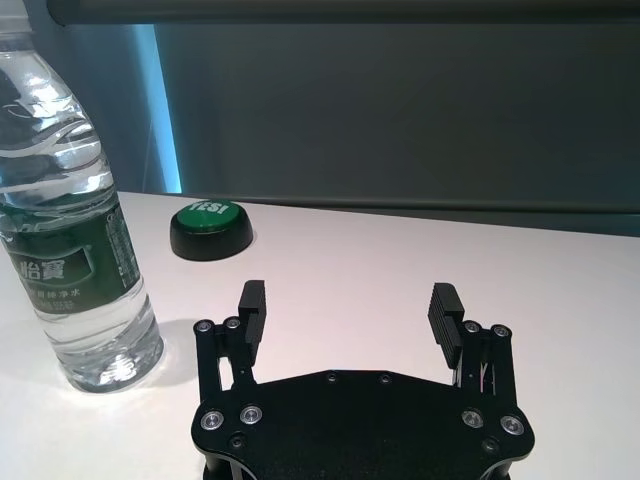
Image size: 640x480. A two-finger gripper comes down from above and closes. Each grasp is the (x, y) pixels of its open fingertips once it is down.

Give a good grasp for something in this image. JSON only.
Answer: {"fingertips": [[168, 246], [256, 232]]}

